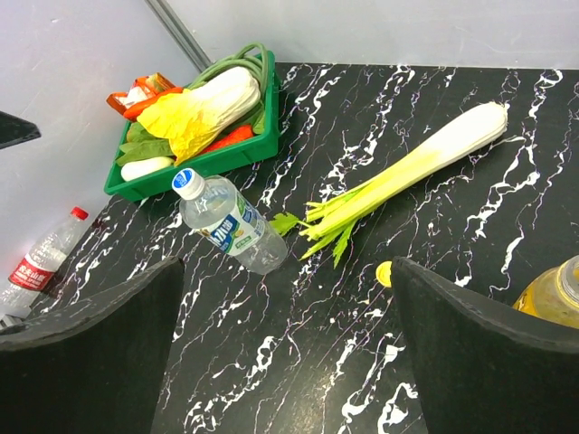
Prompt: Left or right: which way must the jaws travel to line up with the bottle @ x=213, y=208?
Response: Aligning the TCP with the bottle @ x=213, y=208 requires a shift to the left.

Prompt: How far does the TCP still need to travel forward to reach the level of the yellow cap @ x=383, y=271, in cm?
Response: To be level with the yellow cap @ x=383, y=271, the gripper must still advance 15.1 centimeters.

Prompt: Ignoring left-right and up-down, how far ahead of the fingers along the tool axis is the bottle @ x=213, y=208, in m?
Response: The approach-axis offset between the TCP and the bottle @ x=213, y=208 is 0.182 meters.

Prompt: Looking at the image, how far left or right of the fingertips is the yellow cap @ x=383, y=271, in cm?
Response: Measured left/right from the fingertips, the yellow cap @ x=383, y=271 sits 11.3 centimeters right.

